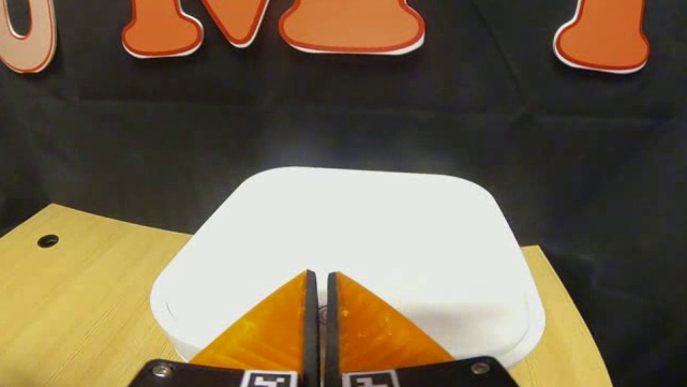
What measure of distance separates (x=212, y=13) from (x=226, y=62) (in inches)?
2.38

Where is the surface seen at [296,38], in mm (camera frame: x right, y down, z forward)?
(-43, -161, 284)

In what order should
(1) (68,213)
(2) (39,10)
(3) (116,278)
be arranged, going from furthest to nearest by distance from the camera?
(1) (68,213), (3) (116,278), (2) (39,10)

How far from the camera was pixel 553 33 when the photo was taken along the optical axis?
0.264 metres

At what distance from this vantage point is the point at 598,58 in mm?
275

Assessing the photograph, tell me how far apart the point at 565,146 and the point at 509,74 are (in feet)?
0.464

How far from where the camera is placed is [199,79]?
1.066 ft

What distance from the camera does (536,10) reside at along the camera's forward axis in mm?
248

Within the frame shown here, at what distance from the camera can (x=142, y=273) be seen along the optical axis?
1.439 ft

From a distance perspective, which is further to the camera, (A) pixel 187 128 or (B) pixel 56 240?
(B) pixel 56 240

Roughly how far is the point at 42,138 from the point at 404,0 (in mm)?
598

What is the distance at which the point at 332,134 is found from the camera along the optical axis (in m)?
0.363

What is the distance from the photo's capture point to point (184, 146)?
1.284ft

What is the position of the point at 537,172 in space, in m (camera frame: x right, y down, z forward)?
(0.246, -0.019, 0.388)

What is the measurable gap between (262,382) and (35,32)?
535mm

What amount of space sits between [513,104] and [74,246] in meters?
0.685

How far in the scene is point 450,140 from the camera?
36.1 centimetres

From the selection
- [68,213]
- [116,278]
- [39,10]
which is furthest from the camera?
[68,213]

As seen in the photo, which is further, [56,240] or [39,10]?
[56,240]

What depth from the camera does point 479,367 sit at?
0.076 metres

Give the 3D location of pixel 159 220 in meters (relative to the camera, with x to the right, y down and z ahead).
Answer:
(-0.294, 0.061, 0.501)

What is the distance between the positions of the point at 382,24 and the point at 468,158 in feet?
0.646

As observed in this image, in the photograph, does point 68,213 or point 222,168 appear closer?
point 222,168
